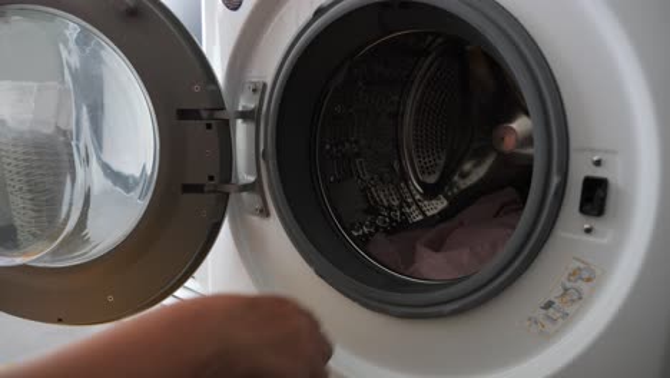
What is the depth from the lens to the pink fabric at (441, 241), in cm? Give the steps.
Opposite edges: (371, 254), (522, 199)
Physical span parallel to the image plane ≈ 23.9 cm
Span in pixels = √((522 - 371)² + (254 - 199)²) = 161 px
Focal length ≈ 600 px
Depth = focal length × physical span / span in pixels = 600 × 23.9 / 161 = 89.1 cm
